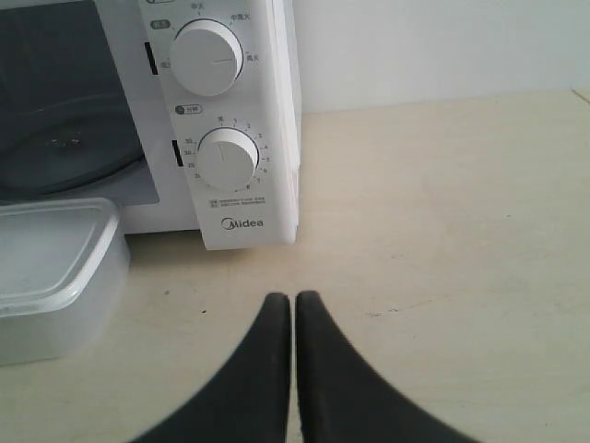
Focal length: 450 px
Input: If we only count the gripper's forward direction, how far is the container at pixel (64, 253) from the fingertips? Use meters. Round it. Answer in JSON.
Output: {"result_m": 0.22}
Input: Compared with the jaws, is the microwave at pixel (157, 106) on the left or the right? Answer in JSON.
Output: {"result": "left"}
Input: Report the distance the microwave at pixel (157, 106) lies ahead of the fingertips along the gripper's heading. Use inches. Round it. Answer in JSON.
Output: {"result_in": 9}
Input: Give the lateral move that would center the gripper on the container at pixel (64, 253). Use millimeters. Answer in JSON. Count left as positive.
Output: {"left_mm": 175}
